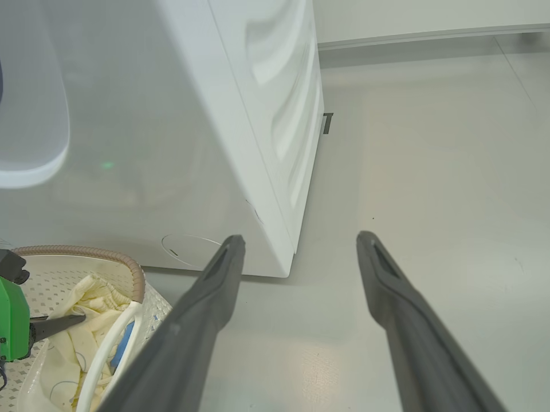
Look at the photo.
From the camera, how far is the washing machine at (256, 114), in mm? 273
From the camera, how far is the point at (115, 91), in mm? 198
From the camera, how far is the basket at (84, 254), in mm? 379
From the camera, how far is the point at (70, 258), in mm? 393
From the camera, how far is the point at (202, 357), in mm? 73
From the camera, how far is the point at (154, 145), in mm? 234
